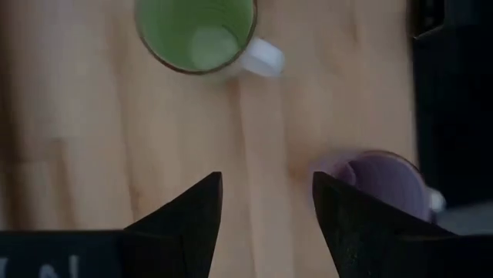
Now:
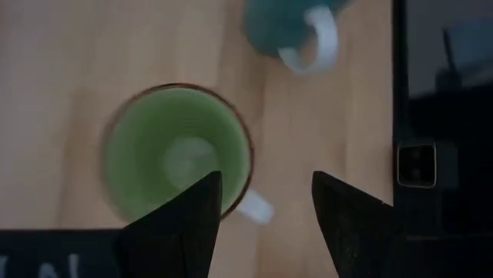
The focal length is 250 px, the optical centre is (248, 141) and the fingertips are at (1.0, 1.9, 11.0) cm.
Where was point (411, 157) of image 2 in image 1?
[425, 7]
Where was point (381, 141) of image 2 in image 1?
[396, 9]
